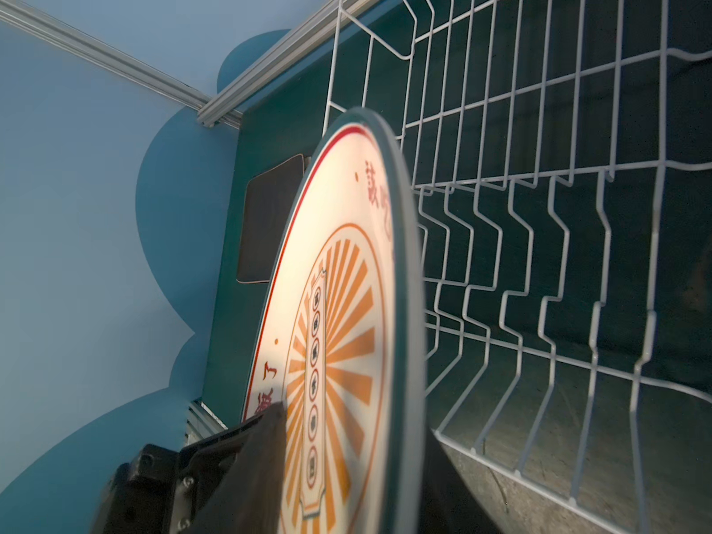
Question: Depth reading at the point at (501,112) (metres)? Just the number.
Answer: 0.315

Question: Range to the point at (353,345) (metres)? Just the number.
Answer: 0.093

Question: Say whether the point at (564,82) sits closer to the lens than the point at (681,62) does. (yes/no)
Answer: no

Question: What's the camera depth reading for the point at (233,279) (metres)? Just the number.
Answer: 0.703

